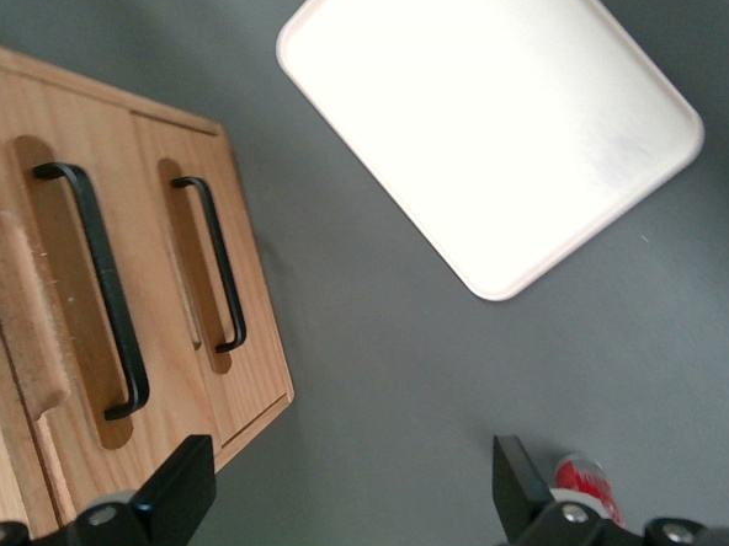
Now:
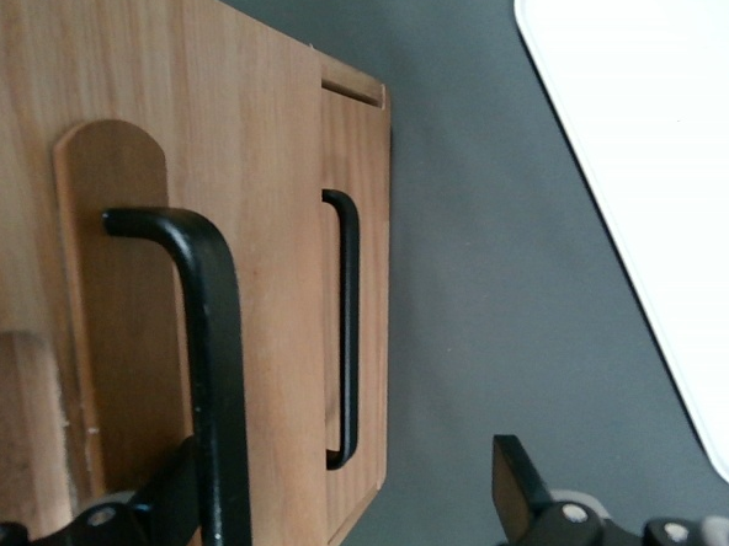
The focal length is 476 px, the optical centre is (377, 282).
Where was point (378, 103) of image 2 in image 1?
[216, 135]
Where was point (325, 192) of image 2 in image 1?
[185, 178]
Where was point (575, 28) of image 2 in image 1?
[319, 66]
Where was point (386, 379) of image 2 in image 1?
[273, 320]
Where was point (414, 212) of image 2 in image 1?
[260, 199]
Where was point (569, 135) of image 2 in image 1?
[334, 126]
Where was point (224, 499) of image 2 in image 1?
moved
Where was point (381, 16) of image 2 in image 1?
[206, 83]
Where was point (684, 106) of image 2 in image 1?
[387, 94]
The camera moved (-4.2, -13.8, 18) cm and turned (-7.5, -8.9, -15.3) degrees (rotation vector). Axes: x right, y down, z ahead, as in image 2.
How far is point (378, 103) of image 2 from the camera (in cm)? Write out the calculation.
In image 1: (216, 135)
Lens distortion: small
Corrected for the turn = (216, 135) rotated by (7.5, 8.9, 15.3) degrees = (341, 41)
Disparity in y = 41 − 103 = -62 px
Pixels from centre = 41 − 282 = -241 px
Depth = (focal length × move down − pixels from centre × move ahead) / disparity = (476 × (-13.8) − (-241) × 18) / (-62) = (-6568.8 − (-4338)) / (-62) = -2230.8 / (-62) = 36.0 cm
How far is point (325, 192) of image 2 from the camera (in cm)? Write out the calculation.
In image 1: (185, 178)
Lens distortion: small
Corrected for the turn = (185, 178) rotated by (7.5, 8.9, 15.3) degrees = (301, 79)
Disparity in y = 79 − 192 = -113 px
Pixels from centre = 79 − 282 = -203 px
Depth = (focal length × move down − pixels from centre × move ahead) / disparity = (476 × (-13.8) − (-203) × 18) / (-113) = (-6568.8 − (-3654)) / (-113) = -2914.8 / (-113) = 25.8 cm
